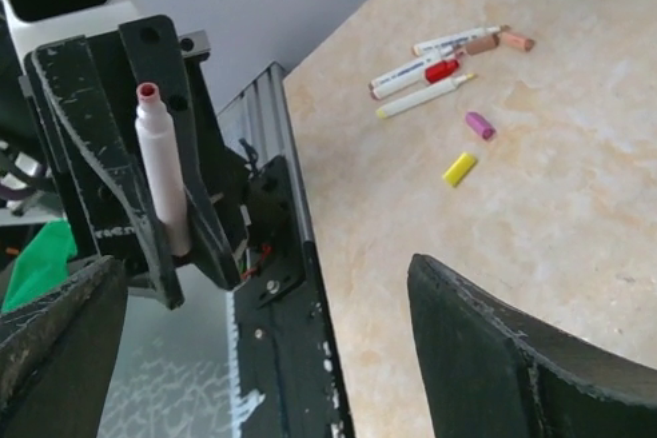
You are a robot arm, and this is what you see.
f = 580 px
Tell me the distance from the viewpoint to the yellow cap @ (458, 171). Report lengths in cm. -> 49.5 centimeters.
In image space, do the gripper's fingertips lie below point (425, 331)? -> No.
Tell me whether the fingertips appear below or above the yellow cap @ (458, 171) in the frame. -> Below.
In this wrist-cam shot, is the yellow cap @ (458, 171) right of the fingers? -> Yes.
